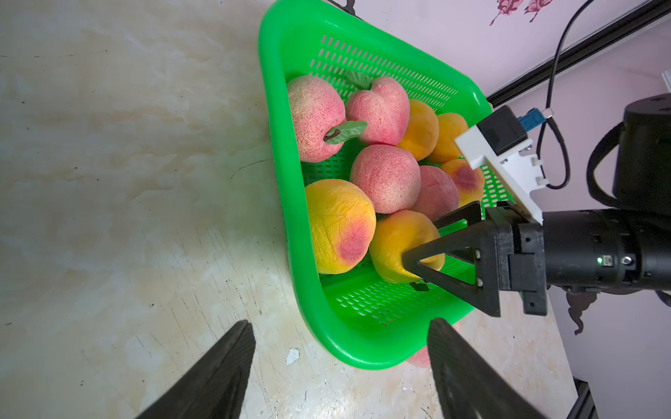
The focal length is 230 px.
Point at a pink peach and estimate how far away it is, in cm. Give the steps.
Pixel: (385, 168)
Endpoints: (350, 179), (420, 179)
Span in pixels = 420 − 350 = 70 px
Actual span ≈ 7.5 cm
Distance = focal length × actual span / span in pixels = 230 × 7.5 / 70 = 24.6 cm
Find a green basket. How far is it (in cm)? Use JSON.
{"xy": [369, 317], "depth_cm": 18.1}
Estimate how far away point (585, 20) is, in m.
0.528
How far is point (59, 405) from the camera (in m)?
0.129
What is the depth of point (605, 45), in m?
0.549
